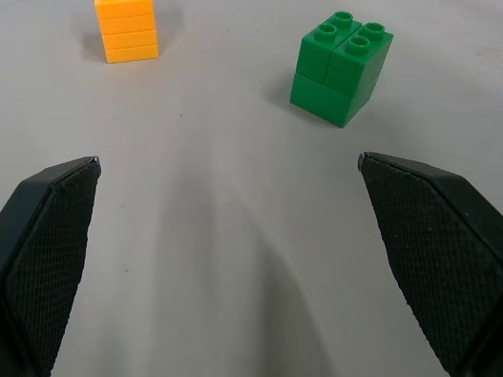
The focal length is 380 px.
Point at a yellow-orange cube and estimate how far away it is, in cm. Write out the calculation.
Position in the image: (127, 17)
Edge pixels: (97, 19), (155, 13)
Size in pixels = √((155 − 97)² + (19 − 13)²) = 58 px
Real size ≈ 3.3 cm
Depth = focal length × real size ÷ size in pixels = 380 × 3.3 ÷ 58 = 21.6 cm
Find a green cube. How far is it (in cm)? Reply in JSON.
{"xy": [342, 68], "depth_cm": 17.0}
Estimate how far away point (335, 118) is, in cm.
18.7
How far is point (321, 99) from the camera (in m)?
0.186
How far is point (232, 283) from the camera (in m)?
0.136
